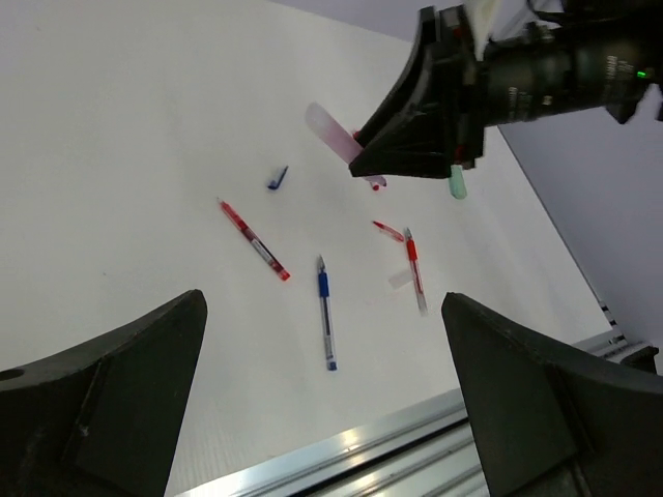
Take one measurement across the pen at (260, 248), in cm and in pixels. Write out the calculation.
True span ≈ 11.9 cm
Edges: (220, 200), (286, 279)
Apparent span = sqrt((286 - 220)^2 + (279 - 200)^2) = 103 px
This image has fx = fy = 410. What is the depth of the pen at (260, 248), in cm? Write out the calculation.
Depth = focal length * true span / apparent span = 410 * 11.9 / 103 = 47.4 cm
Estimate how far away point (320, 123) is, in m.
0.300
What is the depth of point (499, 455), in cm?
10.5
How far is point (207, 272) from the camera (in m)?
0.417
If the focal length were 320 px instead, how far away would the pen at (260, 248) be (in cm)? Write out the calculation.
Depth = focal length * true span / apparent span = 320 * 11.9 / 103 = 37.0 cm
